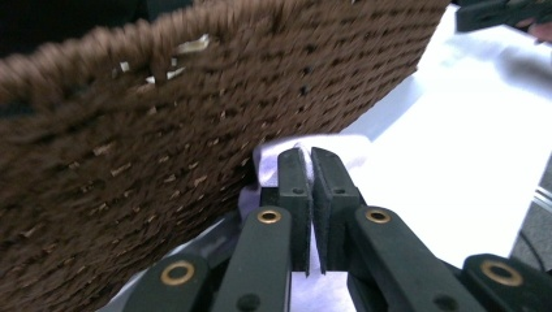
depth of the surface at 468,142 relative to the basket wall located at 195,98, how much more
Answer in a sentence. I'd say 14.0 centimetres.
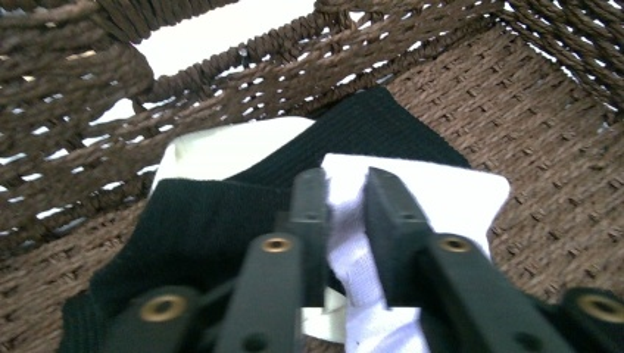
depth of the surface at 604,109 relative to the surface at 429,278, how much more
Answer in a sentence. I'd say 12.7 centimetres.
